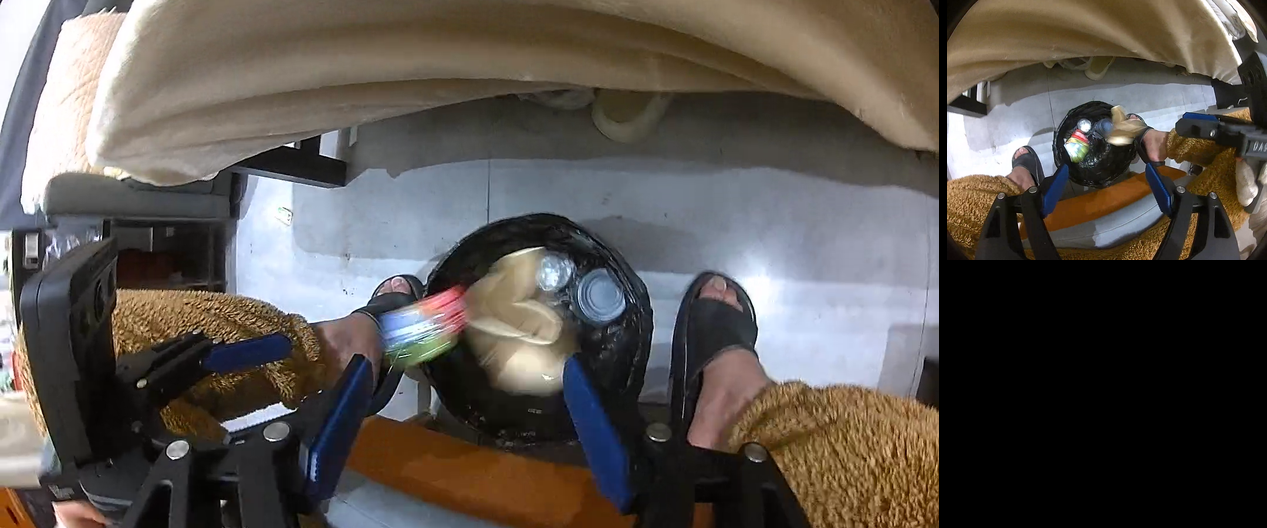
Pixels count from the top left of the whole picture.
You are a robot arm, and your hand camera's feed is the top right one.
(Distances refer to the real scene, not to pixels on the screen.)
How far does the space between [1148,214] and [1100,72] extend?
498 millimetres

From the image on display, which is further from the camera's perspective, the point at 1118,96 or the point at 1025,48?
the point at 1118,96

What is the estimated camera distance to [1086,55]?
177 mm

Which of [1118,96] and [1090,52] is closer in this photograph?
[1090,52]

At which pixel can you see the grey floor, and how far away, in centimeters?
(1007, 124), 36.4 centimeters

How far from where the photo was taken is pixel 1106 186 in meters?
0.356

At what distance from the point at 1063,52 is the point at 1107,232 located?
0.996 feet

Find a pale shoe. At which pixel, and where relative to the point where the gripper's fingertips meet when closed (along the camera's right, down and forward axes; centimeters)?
(1099,68), offset (-3.5, -29.9, 32.2)

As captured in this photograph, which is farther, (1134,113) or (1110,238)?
(1134,113)

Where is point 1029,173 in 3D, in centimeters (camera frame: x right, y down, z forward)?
(-23.6, 12.0, 30.3)

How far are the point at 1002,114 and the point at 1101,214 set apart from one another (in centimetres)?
48.9

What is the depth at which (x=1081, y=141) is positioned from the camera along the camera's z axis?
423 mm

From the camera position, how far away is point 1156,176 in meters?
0.089

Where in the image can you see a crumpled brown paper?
[1122, 128]

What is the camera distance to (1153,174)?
0.095 m

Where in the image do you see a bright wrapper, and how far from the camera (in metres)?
[1076, 146], 0.412 metres

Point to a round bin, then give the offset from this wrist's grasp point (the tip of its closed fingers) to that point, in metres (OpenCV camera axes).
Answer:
(1094, 175), offset (-0.045, 0.108, 0.270)

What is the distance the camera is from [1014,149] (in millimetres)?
379

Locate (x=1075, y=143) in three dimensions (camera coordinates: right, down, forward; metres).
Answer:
(-0.112, 0.032, 0.411)

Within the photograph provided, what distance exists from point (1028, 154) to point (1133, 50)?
43.8 cm

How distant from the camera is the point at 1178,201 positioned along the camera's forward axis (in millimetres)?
61

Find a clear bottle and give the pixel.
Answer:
(1105, 126)

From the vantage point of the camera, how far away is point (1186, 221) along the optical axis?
4.3cm
